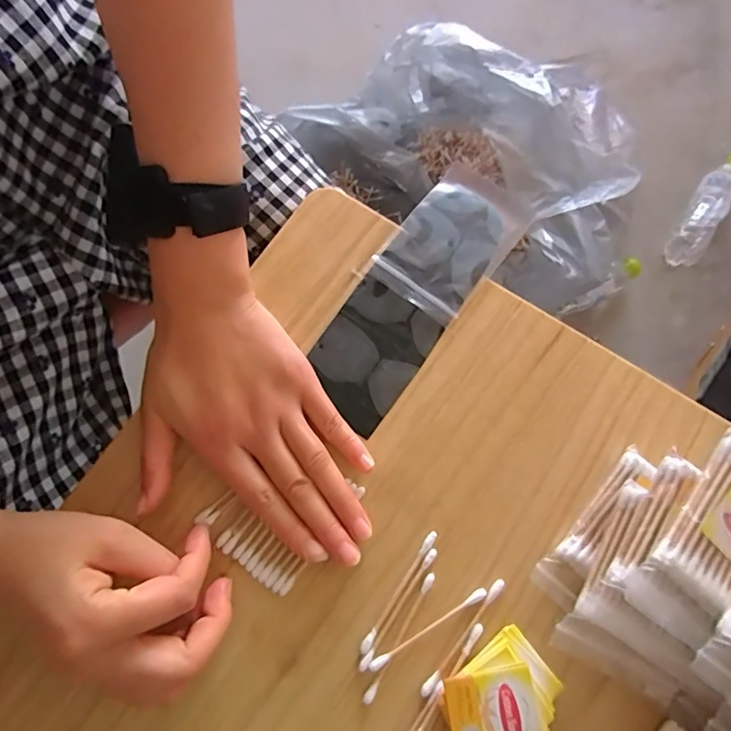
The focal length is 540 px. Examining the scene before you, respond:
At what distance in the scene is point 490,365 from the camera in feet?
1.09

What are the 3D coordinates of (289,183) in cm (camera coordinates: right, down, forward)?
(-5.5, -13.2, 39.3)

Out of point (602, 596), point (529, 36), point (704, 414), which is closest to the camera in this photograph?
point (602, 596)

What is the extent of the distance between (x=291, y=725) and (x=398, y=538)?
0.11m

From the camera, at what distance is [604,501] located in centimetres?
29.7

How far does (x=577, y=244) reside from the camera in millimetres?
732

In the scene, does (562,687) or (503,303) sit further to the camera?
(503,303)

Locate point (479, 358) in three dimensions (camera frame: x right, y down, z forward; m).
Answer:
(0.070, -0.005, 0.335)

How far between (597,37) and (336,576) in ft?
3.97

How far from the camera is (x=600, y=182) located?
0.75 metres

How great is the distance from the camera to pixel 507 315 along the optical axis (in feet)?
1.12

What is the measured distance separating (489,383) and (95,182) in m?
0.28

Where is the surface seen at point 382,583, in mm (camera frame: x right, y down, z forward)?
(10, 120, 298)

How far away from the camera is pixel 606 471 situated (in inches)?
12.57

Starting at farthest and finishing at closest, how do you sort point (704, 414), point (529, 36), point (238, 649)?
point (529, 36)
point (704, 414)
point (238, 649)

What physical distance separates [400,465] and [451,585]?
7.0 cm

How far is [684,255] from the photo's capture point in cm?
91.7

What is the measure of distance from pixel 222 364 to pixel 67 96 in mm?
210

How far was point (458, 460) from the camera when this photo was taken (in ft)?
1.04

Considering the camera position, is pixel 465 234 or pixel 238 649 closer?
pixel 238 649

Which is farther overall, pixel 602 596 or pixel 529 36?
pixel 529 36

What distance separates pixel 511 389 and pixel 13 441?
312 mm

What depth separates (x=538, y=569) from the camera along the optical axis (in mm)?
293
